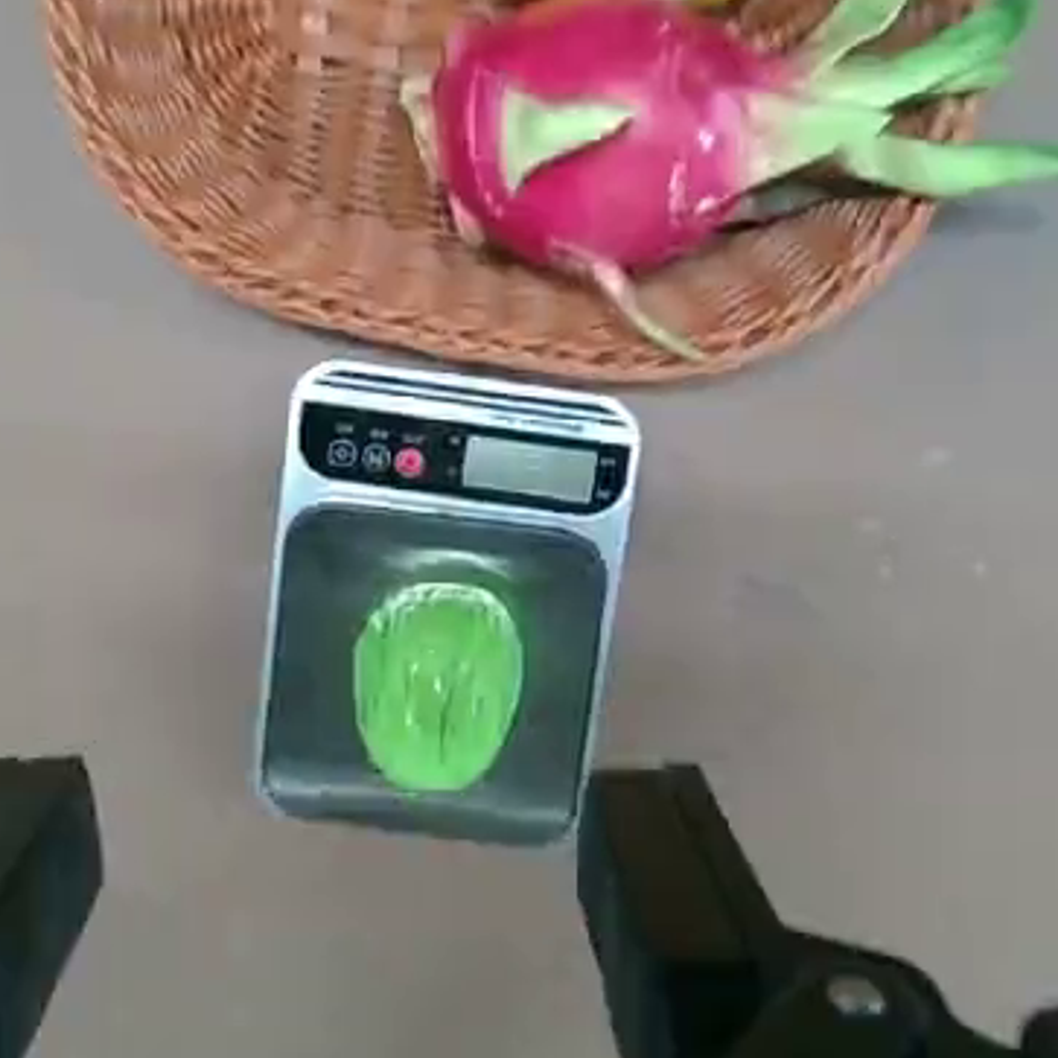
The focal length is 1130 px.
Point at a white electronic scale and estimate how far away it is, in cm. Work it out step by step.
Pixel: (313, 683)
Opposite edges: (273, 583), (611, 626)
Apparent span = sqrt((611 - 273)**2 + (626 - 583)**2) = 341 px
Physical span ~ 14.3 cm
Depth = focal length * physical span / apparent span = 1130 * 14.3 / 341 = 47.4 cm
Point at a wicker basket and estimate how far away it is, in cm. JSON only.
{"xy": [225, 71], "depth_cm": 47.1}
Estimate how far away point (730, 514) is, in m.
0.491
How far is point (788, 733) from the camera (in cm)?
50.3
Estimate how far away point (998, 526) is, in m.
0.485
